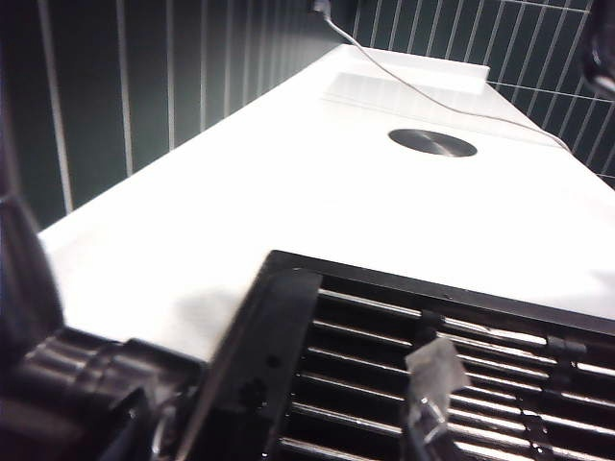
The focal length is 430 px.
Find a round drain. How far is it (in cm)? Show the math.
Pixel: (419, 139)
Edge pixels: (388, 133), (477, 151)
Span in pixels = √((477 - 388)² + (151 - 133)²) = 91 px
Physical span ≈ 16.8 cm
Distance = focal length × physical span / span in pixels = 430 × 16.8 / 91 = 79.4 cm
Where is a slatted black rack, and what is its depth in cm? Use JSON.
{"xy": [308, 384], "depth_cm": 35.5}
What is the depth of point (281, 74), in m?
0.833
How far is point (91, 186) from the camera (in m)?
0.317
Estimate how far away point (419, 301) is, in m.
0.367
